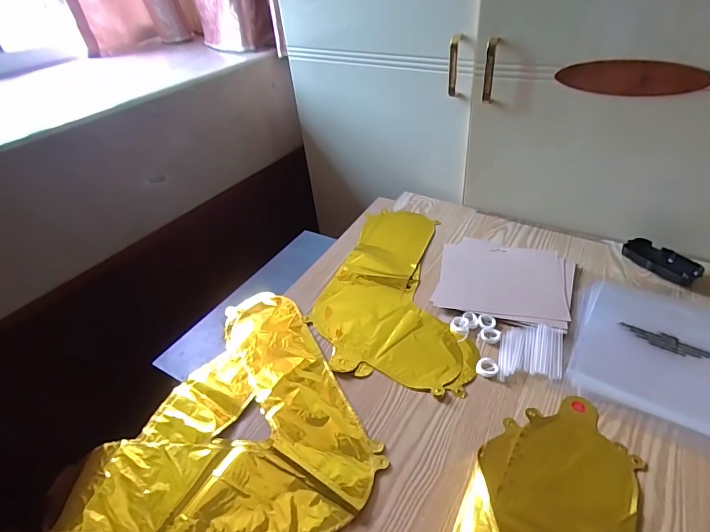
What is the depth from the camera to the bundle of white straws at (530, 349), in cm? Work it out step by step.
Edges: (498, 352), (562, 352)
Physical size across the line of sight ≈ 8.7 cm
Size in the image = 562 - 498 = 64 px
Focal length ≈ 410 px
Depth = focal length · physical size / size in the image = 410 · 8.7 / 64 = 55.7 cm
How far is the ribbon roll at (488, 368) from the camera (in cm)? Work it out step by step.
Edges: (475, 367), (499, 367)
Physical size across the line of sight ≈ 3.2 cm
Size in the image = 499 - 475 = 24 px
Depth = focal length · physical size / size in the image = 410 · 3.2 / 24 = 54.7 cm
